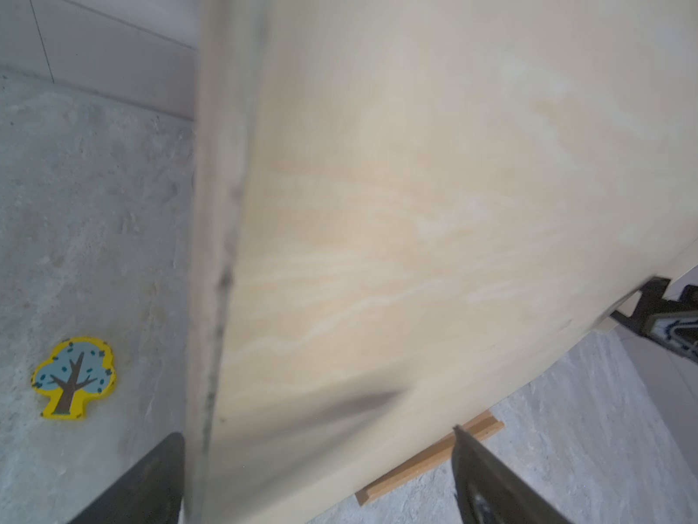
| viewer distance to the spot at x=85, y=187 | 26.5 cm |
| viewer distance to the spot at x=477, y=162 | 5.2 cm |
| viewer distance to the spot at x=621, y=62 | 5.9 cm |
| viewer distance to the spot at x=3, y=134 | 25.0 cm |
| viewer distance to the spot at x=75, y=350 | 19.6 cm |
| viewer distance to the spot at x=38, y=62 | 29.6 cm |
